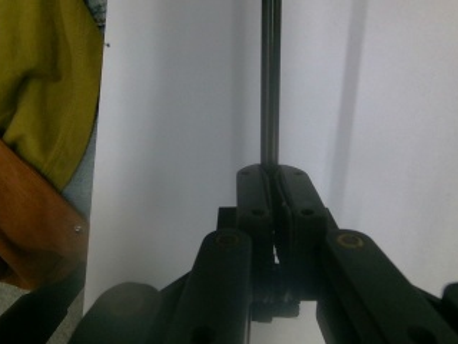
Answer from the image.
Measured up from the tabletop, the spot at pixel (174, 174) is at 0 mm.
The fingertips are 45 mm off the tabletop.
